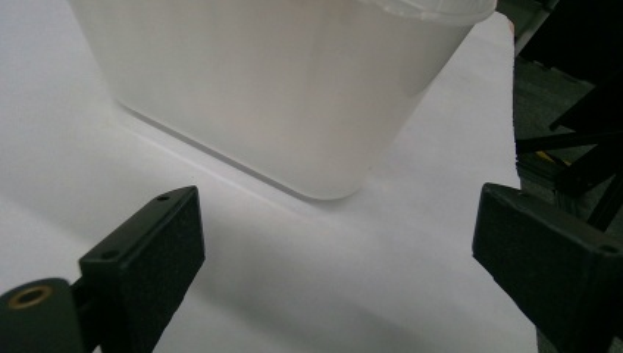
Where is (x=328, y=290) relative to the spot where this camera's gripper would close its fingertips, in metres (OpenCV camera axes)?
(-0.002, 0.039, 0.014)

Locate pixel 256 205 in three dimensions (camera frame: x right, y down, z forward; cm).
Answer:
(-2.4, 1.3, 14.2)

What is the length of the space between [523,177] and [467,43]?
1183mm

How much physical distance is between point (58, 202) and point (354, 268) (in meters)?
0.120

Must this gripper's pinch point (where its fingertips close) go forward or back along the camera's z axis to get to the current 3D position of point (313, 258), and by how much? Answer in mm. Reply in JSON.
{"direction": "forward", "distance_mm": 21}

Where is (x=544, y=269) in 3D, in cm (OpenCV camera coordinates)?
(5.1, 2.0, 6.9)

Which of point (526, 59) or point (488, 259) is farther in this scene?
point (526, 59)

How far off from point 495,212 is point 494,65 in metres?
0.265

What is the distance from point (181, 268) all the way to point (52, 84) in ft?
0.458

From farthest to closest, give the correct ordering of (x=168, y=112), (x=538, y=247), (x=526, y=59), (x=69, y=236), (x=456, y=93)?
(x=526, y=59)
(x=456, y=93)
(x=168, y=112)
(x=69, y=236)
(x=538, y=247)

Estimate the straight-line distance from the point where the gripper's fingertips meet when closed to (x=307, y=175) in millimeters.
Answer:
19

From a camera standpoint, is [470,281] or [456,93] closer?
[470,281]

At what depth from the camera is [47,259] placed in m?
0.109

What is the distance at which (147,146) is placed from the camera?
0.147m

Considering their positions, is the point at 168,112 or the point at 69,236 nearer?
the point at 69,236

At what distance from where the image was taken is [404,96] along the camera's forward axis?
90 mm

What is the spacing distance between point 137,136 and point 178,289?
9.8 cm

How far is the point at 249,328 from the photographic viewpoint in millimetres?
111

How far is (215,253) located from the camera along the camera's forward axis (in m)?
0.124

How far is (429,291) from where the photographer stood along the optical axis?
5.38 inches

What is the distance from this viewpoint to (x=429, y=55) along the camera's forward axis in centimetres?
7.8

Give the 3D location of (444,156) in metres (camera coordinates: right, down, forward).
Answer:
(0.081, -0.012, 0.194)

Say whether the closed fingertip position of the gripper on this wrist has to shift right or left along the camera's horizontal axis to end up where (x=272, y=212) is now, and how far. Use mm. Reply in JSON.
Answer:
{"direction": "left", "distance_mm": 26}

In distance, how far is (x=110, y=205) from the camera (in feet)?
0.413

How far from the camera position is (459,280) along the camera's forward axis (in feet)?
0.471

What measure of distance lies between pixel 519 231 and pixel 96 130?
0.549 ft

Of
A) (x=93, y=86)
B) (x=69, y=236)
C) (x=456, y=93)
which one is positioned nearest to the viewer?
(x=69, y=236)
